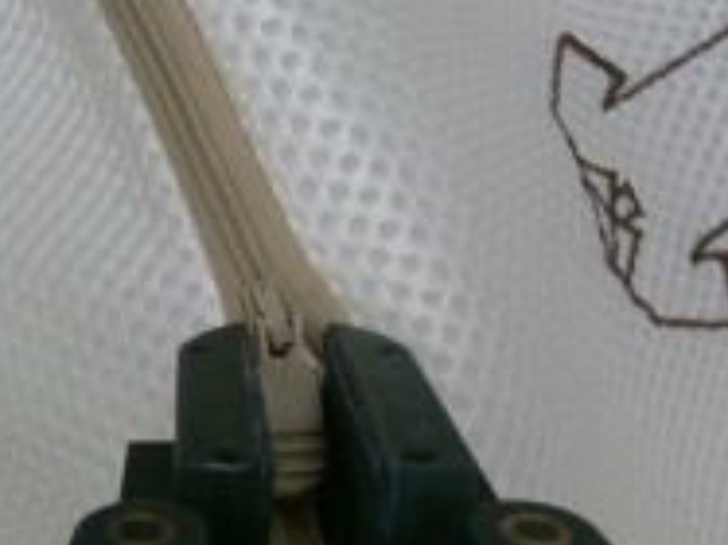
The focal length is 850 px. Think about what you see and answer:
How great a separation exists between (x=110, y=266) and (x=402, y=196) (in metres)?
0.040

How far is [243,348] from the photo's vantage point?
3.66 inches

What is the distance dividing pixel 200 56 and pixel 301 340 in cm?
3.8

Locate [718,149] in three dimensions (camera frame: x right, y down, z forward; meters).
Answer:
(0.069, -0.024, 0.185)

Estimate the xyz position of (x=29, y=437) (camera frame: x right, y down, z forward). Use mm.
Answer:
(-48, 23, 114)

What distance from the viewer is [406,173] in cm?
11.1

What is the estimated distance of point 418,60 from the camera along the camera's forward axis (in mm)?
133

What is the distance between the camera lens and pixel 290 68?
4.23 inches

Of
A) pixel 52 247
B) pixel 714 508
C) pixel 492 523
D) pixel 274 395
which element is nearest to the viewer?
pixel 492 523

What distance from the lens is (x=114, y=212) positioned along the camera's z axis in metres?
0.113

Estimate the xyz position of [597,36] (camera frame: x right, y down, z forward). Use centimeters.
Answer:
(4.6, -4.8, 18.9)

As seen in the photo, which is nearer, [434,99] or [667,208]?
[434,99]

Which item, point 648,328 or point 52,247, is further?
point 648,328

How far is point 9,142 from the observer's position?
0.418 ft

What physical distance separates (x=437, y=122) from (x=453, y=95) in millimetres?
13

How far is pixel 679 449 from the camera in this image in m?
0.169

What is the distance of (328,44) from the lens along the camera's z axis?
0.111 m

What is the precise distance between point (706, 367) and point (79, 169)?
0.125 meters

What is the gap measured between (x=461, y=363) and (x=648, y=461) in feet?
0.229

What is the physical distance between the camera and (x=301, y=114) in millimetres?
106

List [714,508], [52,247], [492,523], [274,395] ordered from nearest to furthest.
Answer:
[492,523] < [274,395] < [52,247] < [714,508]

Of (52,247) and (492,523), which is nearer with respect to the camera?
(492,523)

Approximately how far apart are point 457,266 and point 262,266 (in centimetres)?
2.6
